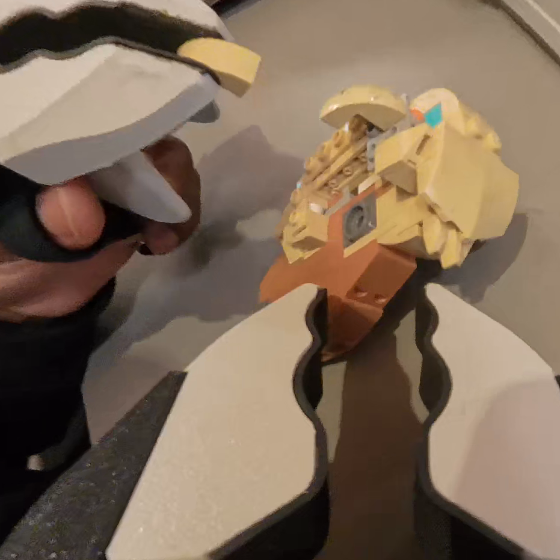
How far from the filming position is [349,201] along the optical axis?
0.155 meters

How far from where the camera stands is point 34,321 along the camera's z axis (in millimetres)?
261

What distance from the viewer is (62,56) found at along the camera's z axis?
132mm

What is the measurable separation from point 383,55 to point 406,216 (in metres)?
0.130

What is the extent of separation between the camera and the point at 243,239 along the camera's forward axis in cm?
24.8

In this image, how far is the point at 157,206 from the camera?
171 millimetres

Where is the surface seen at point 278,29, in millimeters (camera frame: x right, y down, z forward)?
(4, -141, 297)

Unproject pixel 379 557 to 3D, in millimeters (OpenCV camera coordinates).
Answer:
(31, 86, 139)

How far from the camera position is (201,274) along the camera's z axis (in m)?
0.261

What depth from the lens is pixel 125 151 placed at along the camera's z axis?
0.438ft

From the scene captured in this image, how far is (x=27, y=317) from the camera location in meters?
0.255

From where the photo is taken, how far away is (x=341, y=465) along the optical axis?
0.529 feet

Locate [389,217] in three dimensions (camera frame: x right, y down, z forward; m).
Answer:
(0.032, -0.017, 0.135)
